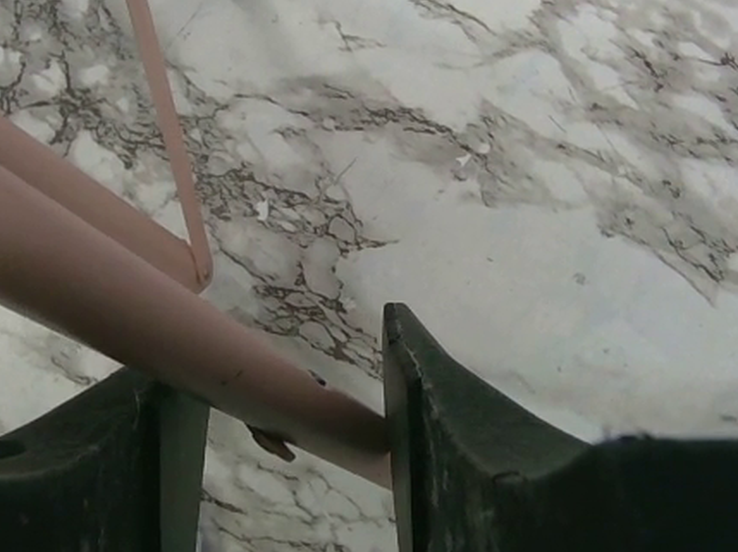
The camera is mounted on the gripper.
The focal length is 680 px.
Where along the depth axis is pixel <78, 31>, counting from the camera? 0.318 m
So how far away from us is pixel <427, 217> in this picture? 0.274 m
which of pixel <129, 289> and pixel <596, 241> does the camera see from farther away pixel <596, 241>
